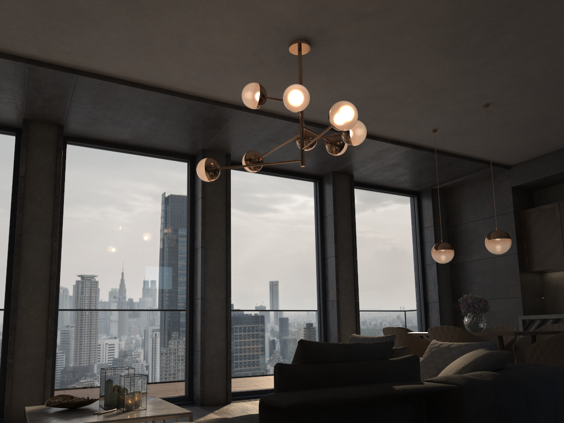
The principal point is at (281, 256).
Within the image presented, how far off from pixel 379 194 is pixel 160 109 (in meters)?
3.91

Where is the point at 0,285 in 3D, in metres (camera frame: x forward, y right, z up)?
(4.92, -2.84, -0.30)

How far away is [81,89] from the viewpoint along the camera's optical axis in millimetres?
4394

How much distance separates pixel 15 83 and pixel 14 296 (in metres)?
1.97

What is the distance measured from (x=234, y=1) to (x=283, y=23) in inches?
16.6

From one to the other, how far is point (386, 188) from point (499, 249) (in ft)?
10.3

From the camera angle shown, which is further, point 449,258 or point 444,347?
point 449,258

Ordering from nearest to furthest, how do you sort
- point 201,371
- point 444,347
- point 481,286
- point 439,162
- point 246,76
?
point 444,347 → point 246,76 → point 201,371 → point 439,162 → point 481,286

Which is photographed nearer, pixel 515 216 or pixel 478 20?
pixel 478 20

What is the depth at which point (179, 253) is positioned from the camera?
5874 mm

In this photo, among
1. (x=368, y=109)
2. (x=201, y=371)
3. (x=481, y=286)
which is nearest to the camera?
(x=368, y=109)

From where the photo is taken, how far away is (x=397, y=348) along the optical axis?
11.7 feet

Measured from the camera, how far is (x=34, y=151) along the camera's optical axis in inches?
197

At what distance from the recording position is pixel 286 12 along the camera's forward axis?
11.3 ft

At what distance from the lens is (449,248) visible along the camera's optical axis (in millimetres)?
5253

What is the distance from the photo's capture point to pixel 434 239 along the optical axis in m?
7.61

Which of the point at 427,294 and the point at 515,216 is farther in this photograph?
the point at 427,294

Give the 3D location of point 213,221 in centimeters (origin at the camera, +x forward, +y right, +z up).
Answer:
(586, -83, 42)

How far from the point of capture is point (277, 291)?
6.46 m

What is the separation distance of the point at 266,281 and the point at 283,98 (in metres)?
3.35

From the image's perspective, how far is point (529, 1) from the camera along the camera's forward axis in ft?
11.1

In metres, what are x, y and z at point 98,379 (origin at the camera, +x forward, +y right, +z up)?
(5.24, -1.98, -1.33)

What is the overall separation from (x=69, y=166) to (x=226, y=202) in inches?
71.1
